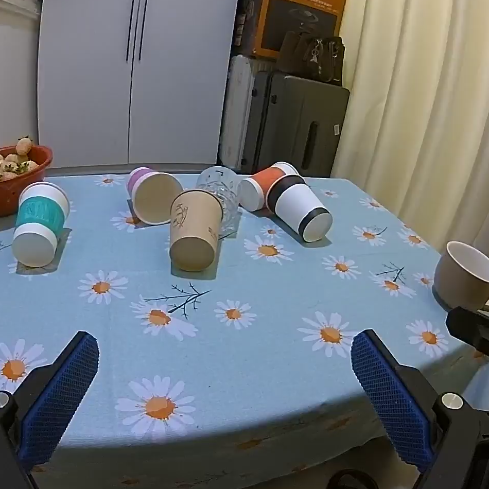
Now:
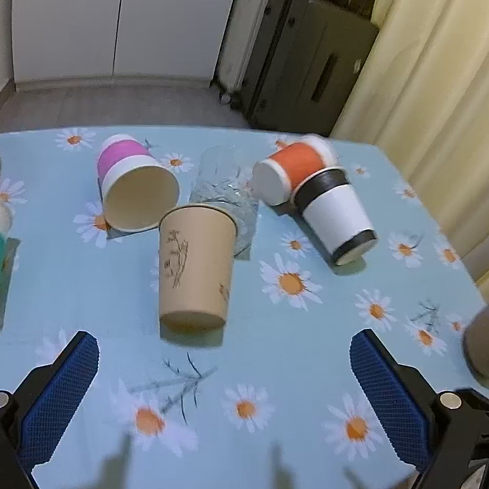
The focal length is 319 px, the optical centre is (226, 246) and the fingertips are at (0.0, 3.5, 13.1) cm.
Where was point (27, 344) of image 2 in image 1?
[74, 277]
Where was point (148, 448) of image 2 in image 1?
[156, 334]
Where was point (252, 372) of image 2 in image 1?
[239, 293]
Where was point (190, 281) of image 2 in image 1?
[189, 225]
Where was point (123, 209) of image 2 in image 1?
[146, 206]
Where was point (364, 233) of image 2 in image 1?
[317, 210]
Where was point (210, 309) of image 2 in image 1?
[203, 238]
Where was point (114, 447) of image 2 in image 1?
[130, 332]
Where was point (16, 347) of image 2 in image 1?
[66, 279]
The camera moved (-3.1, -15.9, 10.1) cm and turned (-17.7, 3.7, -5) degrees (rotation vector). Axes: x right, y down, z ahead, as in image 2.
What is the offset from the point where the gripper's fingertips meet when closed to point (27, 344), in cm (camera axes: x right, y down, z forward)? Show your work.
In image 1: (74, 277)
Lens distortion: too large to triangulate
Estimated depth ~ 21.0 cm
Right of the camera ~ -16.0 cm
Down from the camera ~ 7.9 cm
From the fingertips = (right, down, depth) - fingertips = (-16.0, 7.9, 21.0) - (0.0, 3.5, 13.1) = (-16.0, 4.4, 7.9) cm
If I closed now, would that point be between the fingertips? no
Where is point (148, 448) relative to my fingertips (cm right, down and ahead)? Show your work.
In image 1: (156, 334)
Lens distortion: too large to triangulate
Estimated depth ~ 18.9 cm
Right of the camera ~ -5.6 cm
Down from the camera ~ 14.4 cm
From the fingertips = (right, down, depth) - fingertips = (-5.6, 14.4, 18.9) - (0.0, 3.5, 13.1) = (-5.6, 10.9, 5.8) cm
If I closed now, would that point be between the fingertips? no
